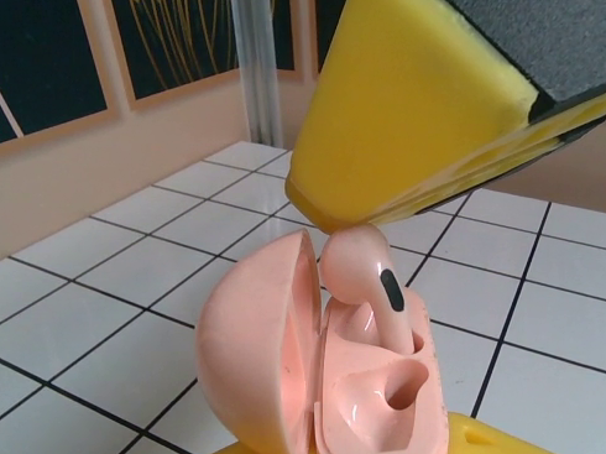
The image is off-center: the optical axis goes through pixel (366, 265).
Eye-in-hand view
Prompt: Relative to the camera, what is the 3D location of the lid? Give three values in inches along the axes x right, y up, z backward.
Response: -0.6, -0.4, -2.6

